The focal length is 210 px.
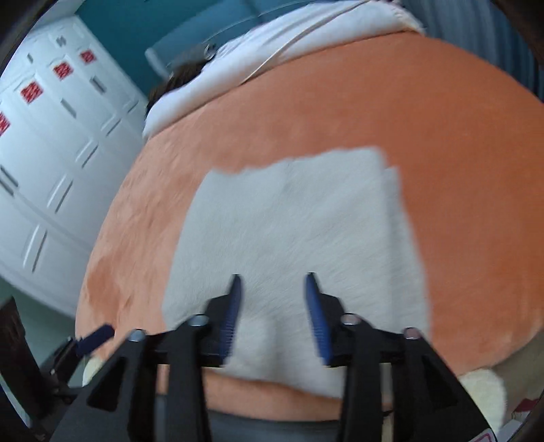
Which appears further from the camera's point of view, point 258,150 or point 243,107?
point 243,107

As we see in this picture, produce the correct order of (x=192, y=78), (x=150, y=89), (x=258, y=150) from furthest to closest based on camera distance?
(x=150, y=89) > (x=192, y=78) > (x=258, y=150)

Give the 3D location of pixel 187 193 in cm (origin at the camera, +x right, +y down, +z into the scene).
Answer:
(-19.5, -8.1, 44.8)

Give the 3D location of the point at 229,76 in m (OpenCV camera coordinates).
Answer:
(-0.196, -0.677, 0.748)

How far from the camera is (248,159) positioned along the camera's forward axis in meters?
0.409

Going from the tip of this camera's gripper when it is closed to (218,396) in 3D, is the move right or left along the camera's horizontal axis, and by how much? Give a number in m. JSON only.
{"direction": "left", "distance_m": 0.073}

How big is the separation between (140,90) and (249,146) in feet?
7.059

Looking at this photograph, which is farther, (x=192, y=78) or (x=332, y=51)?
(x=192, y=78)

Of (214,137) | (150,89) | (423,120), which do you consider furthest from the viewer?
(150,89)

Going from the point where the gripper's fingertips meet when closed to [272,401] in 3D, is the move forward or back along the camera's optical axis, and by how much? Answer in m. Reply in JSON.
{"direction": "forward", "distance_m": 0.051}

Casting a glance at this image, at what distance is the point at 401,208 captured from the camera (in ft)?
0.744

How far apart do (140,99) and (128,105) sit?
0.720ft

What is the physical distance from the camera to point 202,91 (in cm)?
78.7

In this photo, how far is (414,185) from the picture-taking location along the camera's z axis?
0.233 metres

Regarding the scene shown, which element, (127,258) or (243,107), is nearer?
(127,258)

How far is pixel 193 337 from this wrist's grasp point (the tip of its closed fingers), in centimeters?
6.6

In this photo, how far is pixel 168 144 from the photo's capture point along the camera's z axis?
2.424ft

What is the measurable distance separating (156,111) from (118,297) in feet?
3.243

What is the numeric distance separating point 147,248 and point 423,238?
51.0cm

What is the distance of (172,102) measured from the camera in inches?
32.84

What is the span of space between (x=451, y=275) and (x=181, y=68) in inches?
60.87

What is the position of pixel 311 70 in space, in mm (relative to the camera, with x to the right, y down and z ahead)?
(132, -549, 578)

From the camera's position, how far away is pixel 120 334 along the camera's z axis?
1.064ft

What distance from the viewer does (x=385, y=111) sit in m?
0.327

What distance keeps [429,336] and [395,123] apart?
1.119ft

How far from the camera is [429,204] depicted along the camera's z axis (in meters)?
0.213

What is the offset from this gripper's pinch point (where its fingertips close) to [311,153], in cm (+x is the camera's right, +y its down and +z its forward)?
(6.3, -16.4, 21.3)
